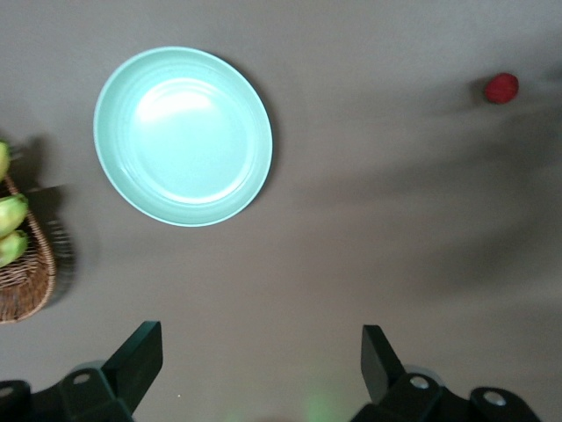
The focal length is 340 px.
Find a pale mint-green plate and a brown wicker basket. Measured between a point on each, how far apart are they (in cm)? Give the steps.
Pale mint-green plate: pixel (182, 129), depth ≈ 39.5 cm
Brown wicker basket: pixel (26, 279), depth ≈ 46.3 cm
Difference across the image ≈ 30.1 cm
Depth difference = 46.3 - 39.5 = 6.8 cm
Straight-line distance = √(difference across the image² + depth difference²) = √(30.1² + 6.8²) = 30.9 cm
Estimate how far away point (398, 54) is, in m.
0.368
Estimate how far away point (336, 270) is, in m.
0.464
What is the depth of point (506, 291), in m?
0.475
